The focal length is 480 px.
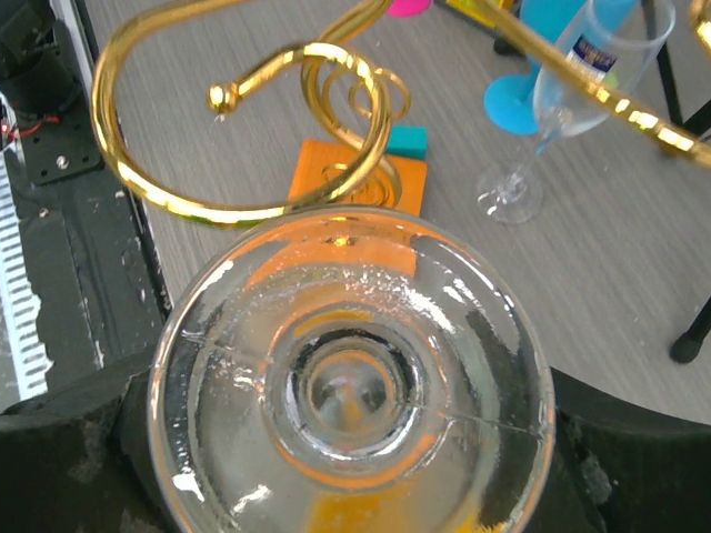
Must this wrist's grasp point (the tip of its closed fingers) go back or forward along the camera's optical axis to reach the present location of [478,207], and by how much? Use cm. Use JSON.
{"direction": "forward", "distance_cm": 31.3}

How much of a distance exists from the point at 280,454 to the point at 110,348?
0.391 meters

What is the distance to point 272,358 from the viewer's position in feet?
0.252

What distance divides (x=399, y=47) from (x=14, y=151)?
41.0cm

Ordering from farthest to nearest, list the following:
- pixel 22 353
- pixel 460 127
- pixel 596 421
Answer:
pixel 460 127
pixel 22 353
pixel 596 421

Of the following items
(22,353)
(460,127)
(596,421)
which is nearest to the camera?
(596,421)

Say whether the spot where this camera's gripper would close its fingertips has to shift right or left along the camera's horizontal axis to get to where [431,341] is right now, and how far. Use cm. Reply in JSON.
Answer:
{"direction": "right", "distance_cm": 1.7}

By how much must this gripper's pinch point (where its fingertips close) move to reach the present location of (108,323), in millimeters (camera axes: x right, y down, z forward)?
(-211, 33, 265)

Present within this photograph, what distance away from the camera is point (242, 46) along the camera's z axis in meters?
0.522

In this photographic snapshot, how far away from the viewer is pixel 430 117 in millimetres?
496

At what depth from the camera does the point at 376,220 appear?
0.090 m

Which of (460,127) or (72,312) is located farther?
(460,127)

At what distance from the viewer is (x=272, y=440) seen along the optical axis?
0.240 feet

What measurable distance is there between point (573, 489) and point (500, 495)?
0.013m

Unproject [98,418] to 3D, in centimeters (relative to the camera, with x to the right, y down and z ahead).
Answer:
(-3.9, 2.3, 7.2)

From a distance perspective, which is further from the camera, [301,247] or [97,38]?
[97,38]

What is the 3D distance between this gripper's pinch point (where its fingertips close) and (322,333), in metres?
0.071

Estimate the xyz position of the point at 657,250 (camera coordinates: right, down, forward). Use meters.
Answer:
(0.283, -0.015, 0.451)

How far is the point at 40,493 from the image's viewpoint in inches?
2.34

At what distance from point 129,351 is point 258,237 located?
37.5 cm

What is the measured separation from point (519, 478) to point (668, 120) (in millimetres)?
557

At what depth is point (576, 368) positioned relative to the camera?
1.355 ft

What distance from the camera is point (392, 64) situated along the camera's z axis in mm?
518

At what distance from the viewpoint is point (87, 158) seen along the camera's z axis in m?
0.462

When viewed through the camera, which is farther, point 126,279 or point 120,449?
point 126,279

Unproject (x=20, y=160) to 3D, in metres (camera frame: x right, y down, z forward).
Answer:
(-0.329, -0.104, 0.464)

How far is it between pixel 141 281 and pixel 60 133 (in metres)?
0.180
